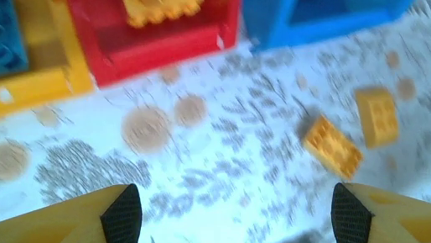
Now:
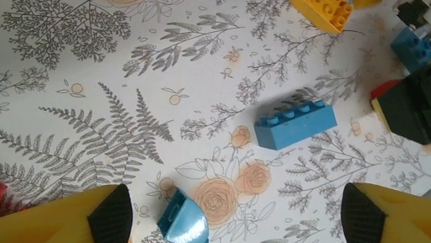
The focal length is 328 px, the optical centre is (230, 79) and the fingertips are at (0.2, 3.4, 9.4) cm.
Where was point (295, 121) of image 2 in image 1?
out of view
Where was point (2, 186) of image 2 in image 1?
out of view
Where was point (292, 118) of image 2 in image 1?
out of view
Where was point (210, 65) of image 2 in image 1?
[221, 210]
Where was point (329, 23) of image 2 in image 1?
[340, 170]
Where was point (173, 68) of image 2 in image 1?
[187, 215]
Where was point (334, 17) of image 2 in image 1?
[344, 165]
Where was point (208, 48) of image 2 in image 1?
[221, 194]
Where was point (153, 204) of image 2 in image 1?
out of view
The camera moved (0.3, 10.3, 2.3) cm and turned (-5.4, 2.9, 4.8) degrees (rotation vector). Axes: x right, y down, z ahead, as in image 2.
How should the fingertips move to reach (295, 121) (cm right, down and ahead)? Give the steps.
Match in image 1: out of view, so can't triangulate
Depth by eye ≈ 26.8 cm
Right of the camera = (x - centre x) × depth / focal length = (295 - 230) × 26.8 / 328 = 5.3 cm
Down from the camera = (y - centre y) × depth / focal length = (121 - 79) × 26.8 / 328 = 3.4 cm
From the fingertips = (right, down, depth) - fingertips = (5.3, 3.4, 26.8) - (0.2, 3.4, 9.4) = (5.1, 0.0, 17.4) cm
Between the fingers? no
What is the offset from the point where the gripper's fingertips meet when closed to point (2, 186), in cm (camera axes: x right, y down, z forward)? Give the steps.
Match in image 1: out of view, so can't triangulate
Depth by eye ≈ 21.3 cm
Right of the camera ≈ -15.0 cm
Down from the camera ≈ 7.0 cm
From the fingertips = (right, down, depth) - fingertips = (-15.0, 7.0, 21.3) - (0.2, 3.4, 9.4) = (-15.2, 3.6, 11.9) cm
Between the fingers? no
